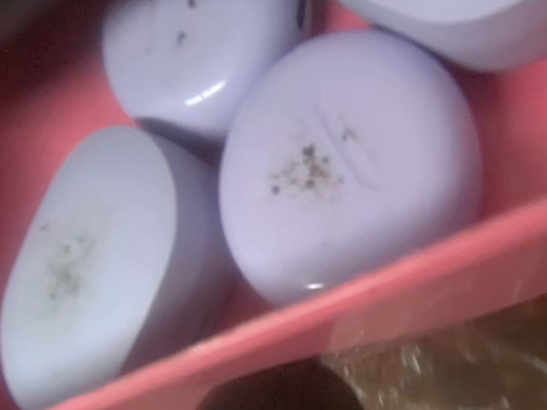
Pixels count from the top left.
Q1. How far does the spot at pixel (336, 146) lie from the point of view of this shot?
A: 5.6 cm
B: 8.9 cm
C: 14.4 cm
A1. B

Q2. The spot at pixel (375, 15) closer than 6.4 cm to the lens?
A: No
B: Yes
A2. A

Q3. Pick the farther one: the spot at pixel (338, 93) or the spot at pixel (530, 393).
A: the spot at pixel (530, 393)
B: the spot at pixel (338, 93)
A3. A

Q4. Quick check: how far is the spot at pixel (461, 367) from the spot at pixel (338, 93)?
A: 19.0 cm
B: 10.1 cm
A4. B

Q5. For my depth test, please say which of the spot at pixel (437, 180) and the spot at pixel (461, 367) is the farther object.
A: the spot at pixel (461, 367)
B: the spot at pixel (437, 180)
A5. A

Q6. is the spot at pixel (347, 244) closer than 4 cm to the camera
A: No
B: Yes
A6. A

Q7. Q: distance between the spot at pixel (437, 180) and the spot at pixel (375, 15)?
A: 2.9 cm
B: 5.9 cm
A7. A

